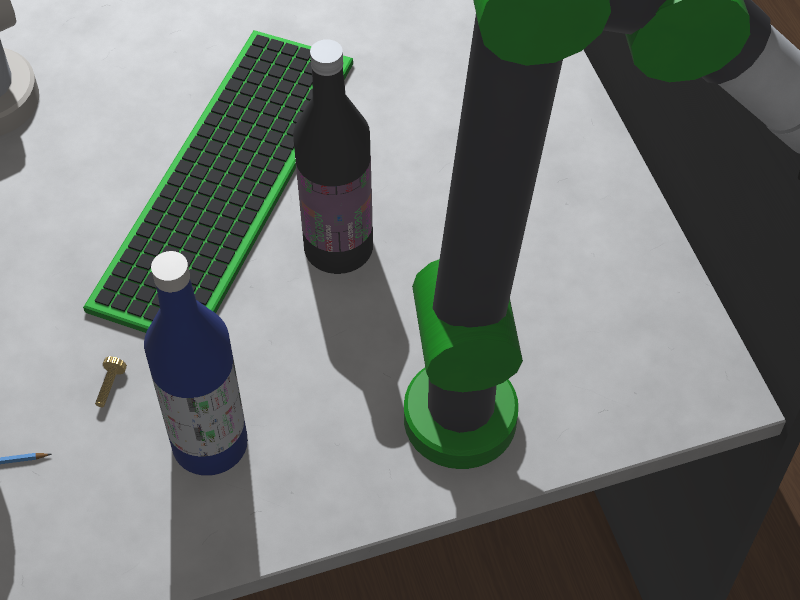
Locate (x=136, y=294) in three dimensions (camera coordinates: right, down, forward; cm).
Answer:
(-27.8, -0.6, 152.6)

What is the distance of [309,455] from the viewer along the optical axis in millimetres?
1433

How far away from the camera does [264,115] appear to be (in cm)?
166.3

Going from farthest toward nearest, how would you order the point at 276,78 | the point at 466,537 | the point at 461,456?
the point at 466,537 → the point at 276,78 → the point at 461,456

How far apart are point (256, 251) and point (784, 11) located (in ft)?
5.23

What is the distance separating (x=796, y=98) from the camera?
109.9cm

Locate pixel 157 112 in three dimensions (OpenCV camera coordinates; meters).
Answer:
(-0.284, -0.219, 1.689)

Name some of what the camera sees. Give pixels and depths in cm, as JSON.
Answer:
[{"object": "keyboard", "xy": [216, 184], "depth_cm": 161.0}, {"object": "bolt", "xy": [112, 370], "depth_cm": 147.0}]

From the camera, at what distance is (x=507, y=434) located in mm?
1410

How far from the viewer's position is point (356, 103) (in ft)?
5.57

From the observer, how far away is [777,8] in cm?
279.5

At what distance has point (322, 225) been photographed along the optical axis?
1490 millimetres

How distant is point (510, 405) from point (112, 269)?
1.491 ft

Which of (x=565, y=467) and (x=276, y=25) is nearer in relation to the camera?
(x=565, y=467)

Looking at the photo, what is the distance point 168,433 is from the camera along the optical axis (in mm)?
1386

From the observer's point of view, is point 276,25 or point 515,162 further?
point 276,25

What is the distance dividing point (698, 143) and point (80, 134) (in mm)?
702

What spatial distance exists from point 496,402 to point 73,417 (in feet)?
1.40
